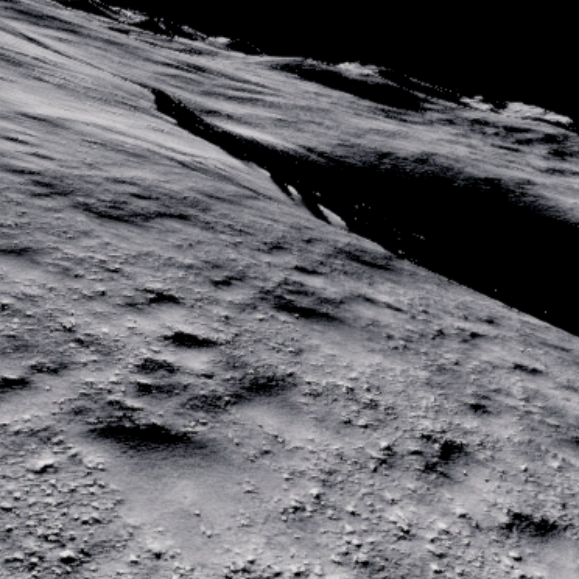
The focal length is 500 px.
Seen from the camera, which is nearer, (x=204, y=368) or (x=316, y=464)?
(x=316, y=464)

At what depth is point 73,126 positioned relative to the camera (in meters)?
15.3

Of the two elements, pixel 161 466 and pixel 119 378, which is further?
pixel 119 378

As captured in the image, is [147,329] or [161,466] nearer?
[161,466]

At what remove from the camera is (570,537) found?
5.20 m

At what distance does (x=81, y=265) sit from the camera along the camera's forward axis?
7022 millimetres

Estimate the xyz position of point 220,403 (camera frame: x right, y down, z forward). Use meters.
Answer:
(-0.75, 1.23, 5.19)

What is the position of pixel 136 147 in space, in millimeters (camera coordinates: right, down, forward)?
(-4811, -4381, 15344)

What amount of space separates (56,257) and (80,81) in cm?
2204

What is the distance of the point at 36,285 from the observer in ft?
20.0

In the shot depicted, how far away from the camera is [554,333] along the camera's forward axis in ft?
38.5

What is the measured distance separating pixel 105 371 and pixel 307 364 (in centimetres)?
267

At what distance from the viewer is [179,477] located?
13.4 feet

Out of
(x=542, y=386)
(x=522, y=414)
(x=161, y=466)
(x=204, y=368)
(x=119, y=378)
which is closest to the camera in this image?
(x=161, y=466)

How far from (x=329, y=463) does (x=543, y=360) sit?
6.30 metres

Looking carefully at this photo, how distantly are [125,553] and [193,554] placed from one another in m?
0.50

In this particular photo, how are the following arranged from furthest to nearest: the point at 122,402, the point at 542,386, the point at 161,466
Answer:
the point at 542,386 → the point at 122,402 → the point at 161,466

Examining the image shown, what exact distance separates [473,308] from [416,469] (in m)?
6.61

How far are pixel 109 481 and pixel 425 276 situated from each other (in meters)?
9.97

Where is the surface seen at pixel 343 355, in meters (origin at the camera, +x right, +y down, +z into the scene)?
(0.72, 0.96, 7.14)

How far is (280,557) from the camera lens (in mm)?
3716

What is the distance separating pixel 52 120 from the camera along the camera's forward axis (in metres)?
15.2

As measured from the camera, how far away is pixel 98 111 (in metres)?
19.3
